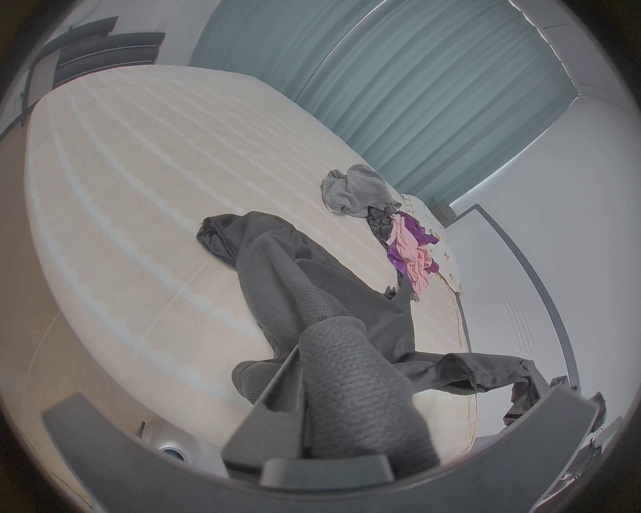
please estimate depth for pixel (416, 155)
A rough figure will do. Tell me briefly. The depth is 49 inches.
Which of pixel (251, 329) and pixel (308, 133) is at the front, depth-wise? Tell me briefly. Pretty sure it's pixel (251, 329).
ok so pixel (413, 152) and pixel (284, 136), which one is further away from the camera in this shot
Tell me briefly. That would be pixel (413, 152).
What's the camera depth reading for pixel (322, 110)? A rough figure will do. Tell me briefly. That's 48 inches.
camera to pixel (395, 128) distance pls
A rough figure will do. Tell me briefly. Approximately 46 inches.
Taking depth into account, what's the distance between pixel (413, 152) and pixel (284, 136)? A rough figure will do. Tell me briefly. I get 50 inches.
